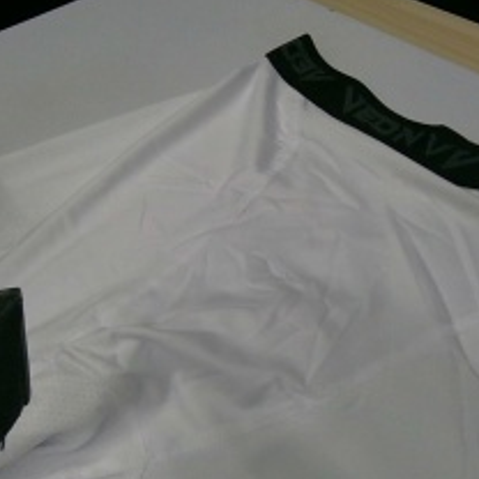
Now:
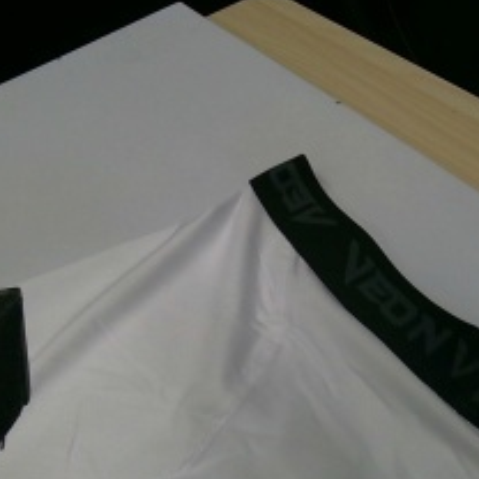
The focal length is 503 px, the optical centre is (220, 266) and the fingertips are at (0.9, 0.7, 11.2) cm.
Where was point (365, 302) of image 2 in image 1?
[360, 123]
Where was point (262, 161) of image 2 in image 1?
[274, 41]
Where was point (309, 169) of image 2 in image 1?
[312, 45]
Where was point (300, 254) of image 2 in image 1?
[309, 99]
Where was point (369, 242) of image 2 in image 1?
[361, 87]
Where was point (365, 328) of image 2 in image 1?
[360, 137]
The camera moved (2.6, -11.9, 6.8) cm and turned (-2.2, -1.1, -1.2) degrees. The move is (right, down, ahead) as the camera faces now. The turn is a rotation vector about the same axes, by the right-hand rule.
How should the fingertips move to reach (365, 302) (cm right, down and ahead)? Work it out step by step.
Match in image 1: (360, 123)
Lens distortion: small
Without the rotation = (360, 123) rotated by (2.2, 1.1, 1.2) degrees = (375, 104)
Shift in y = 104 - 302 = -198 px
Pixels from centre = 104 - 266 = -162 px
Depth = (focal length * move down - pixels from centre * move ahead) / shift = (503 * (-11.9) - (-162) * 6.8) / (-198) = (-5985.7 - (-1101.6)) / (-198) = -4884.1 / (-198) = 24.7 cm
Right of the camera = (x - centre x) * depth / focal length = (365 - 220) * 24.7 / 503 = 7.1 cm
Down from the camera = (y - centre y) * depth / focal length = (302 - 266) * 24.7 / 503 = 1.8 cm
From the fingertips = (right, down, depth) - fingertips = (7.1, 1.8, 24.7) - (0.9, 0.7, 11.2) = (6.2, 1.1, 13.5) cm
Would the fingertips close on that exact spot? no
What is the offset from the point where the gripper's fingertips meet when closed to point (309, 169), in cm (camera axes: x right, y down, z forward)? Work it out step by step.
Match in image 1: (312, 45)
Lens distortion: small
Without the rotation = (312, 45) rotated by (2.2, 1.1, 1.2) degrees = (329, 23)
Shift in y = 23 - 169 = -146 px
Pixels from centre = 23 - 266 = -243 px
Depth = (focal length * move down - pixels from centre * move ahead) / shift = (503 * (-11.9) - (-243) * 6.8) / (-146) = (-5985.7 - (-1652.4)) / (-146) = -4333.3 / (-146) = 29.7 cm
Right of the camera = (x - centre x) * depth / focal length = (309 - 220) * 29.7 / 503 = 5.3 cm
Down from the camera = (y - centre y) * depth / focal length = (169 - 266) * 29.7 / 503 = -5.7 cm
From the fingertips = (right, down, depth) - fingertips = (5.3, -5.7, 29.7) - (0.9, 0.7, 11.2) = (4.4, -6.4, 18.5) cm
Would the fingertips close on that exact spot? no
